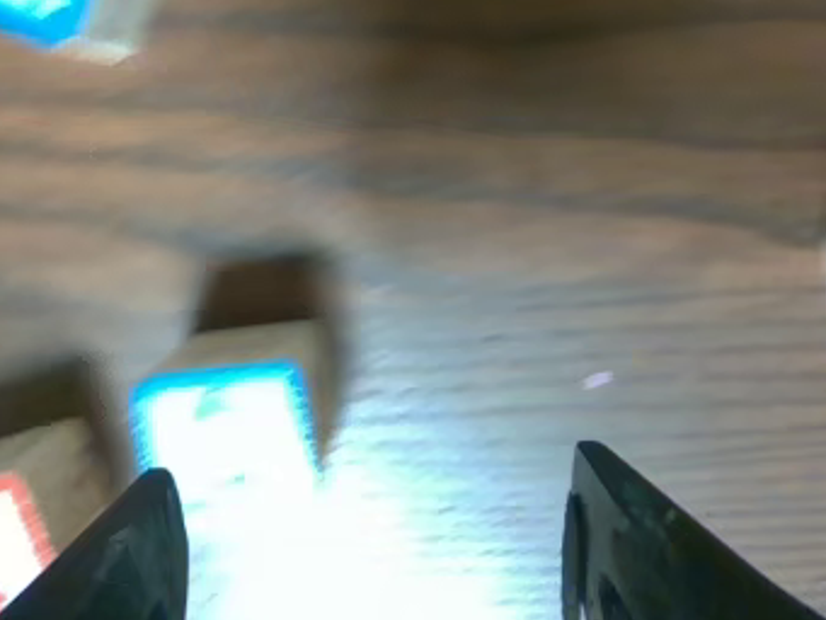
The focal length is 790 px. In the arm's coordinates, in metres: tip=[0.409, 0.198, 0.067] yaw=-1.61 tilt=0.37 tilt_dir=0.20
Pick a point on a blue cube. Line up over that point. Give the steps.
Blue cube: pixel (221, 441)
Where the gripper would land: (386, 377)
Gap right in the image ≈ -0.027 m
Gap up in the image ≈ -0.005 m
Image right, in the arm's axes = (cos(yaw), sin(yaw)) = (cos(-1.61), sin(-1.61)) = (-0.039, -0.999)
Image up, in the arm's axes = (-sin(yaw), cos(yaw)) = (0.999, -0.039)
Move = gap right × image right + gap up × image up = -0.027 × (-0.039, -0.999) + (-0.005) × (0.999, -0.039) = (-0.004, 0.027) m
Goal = tip + move = (0.409, 0.198) + (-0.004, 0.027) = (0.405, 0.225) m
Distance to move = √((-0.004)² + 0.027²) = 0.027 m
Lined up before moving (within 0.02 m)? 0.027 ≥ 0.02, so no
